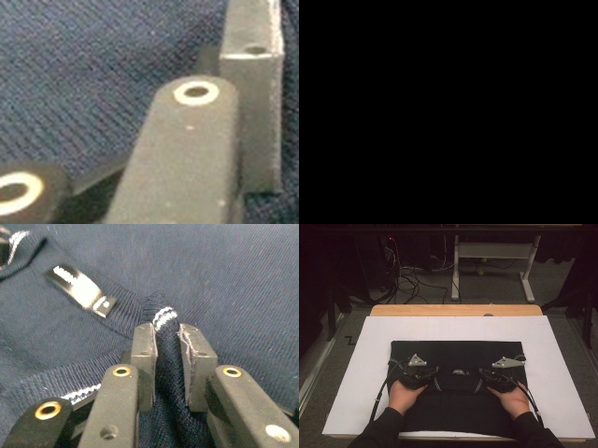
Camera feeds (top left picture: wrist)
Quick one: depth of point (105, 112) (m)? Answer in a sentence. Looking through the camera, point (105, 112) is about 0.109 meters away.
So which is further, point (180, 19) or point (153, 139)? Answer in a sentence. Of point (180, 19) and point (153, 139), the one with the larger depth is point (180, 19).
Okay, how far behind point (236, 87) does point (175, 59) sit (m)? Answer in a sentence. The difference in camera distance, point (175, 59) minus point (236, 87), is 0.031 meters.
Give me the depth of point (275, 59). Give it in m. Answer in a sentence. In camera coordinates, point (275, 59) has a depth of 0.076 meters.
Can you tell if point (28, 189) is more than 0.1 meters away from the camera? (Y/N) N
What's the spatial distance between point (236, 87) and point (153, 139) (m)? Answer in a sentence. distance from point (236, 87) to point (153, 139) is roughly 0.019 meters
